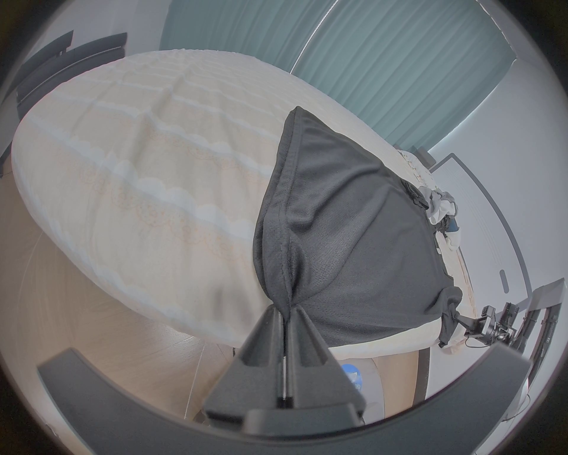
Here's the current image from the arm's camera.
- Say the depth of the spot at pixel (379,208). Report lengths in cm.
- 22.8 centimetres from the camera.
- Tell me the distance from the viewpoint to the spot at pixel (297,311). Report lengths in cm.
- Its depth is about 7.7 centimetres.
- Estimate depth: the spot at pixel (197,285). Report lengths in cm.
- Maybe 8.7 centimetres.
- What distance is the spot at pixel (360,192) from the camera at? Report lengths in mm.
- Somewhere near 222 millimetres.
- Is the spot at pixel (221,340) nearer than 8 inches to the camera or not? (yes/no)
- Yes.
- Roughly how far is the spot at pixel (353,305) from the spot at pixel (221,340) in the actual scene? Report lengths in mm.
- Looks like 119 millimetres.
